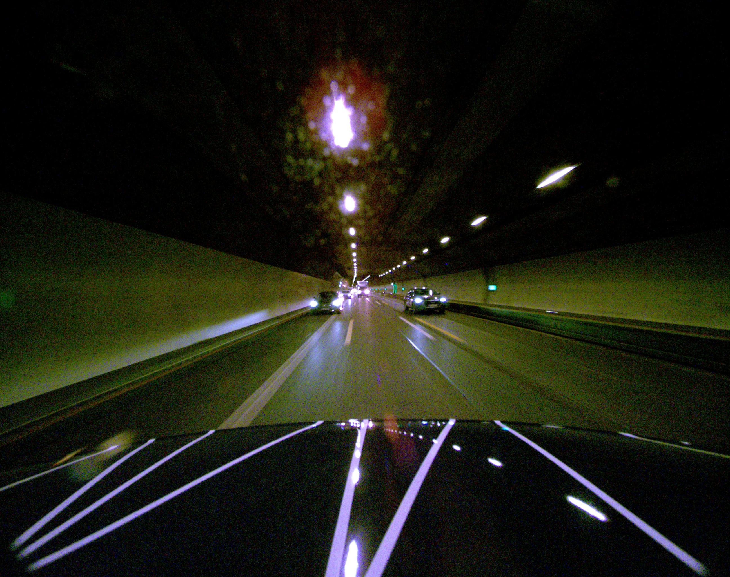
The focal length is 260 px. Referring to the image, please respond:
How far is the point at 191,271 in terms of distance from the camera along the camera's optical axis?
7819 mm

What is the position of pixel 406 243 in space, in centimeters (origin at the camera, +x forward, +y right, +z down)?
(2036, 317, -382)

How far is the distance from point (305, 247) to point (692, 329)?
18.8m

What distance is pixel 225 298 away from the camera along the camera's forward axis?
9.75 m

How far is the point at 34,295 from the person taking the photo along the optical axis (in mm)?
4048

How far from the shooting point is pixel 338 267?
39.5 m

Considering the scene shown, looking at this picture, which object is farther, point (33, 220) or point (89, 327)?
point (89, 327)

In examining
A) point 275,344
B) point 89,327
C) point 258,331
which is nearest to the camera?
point 89,327

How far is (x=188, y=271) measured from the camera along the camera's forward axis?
7.67 metres

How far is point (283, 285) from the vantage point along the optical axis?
17.2 m

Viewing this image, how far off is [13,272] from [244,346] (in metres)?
4.88

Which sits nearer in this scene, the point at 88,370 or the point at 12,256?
the point at 12,256

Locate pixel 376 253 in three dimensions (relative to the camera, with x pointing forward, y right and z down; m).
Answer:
(26.54, 1.02, -3.90)

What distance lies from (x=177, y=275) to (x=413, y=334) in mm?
7464

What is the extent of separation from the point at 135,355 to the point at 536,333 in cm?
1089

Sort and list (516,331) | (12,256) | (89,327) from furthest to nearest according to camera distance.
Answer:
1. (516,331)
2. (89,327)
3. (12,256)

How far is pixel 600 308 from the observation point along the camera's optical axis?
37.0ft

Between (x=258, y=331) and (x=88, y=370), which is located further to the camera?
(x=258, y=331)

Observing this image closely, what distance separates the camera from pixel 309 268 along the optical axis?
24.5m

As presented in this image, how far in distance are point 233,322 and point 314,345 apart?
13.8 ft

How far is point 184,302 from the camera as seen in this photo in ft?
24.6

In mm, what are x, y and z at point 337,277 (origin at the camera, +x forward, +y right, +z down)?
(53157, -6055, -2942)

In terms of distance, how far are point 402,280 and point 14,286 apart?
58.6m
